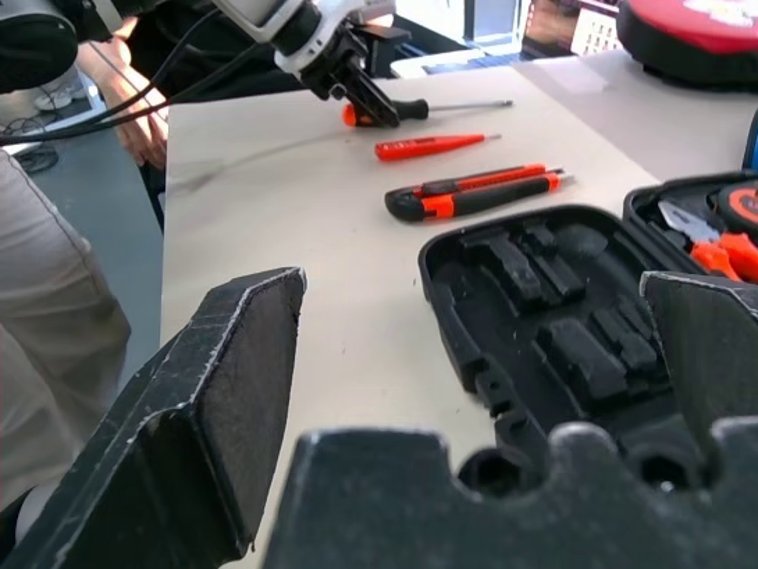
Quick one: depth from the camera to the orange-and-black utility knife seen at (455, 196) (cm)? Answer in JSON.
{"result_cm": 39.8}
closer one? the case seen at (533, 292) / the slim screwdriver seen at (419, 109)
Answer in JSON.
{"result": "case"}
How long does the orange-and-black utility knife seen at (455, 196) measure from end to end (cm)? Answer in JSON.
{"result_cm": 14.6}
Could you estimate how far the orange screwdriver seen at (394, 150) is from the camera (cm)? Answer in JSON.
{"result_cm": 46.1}
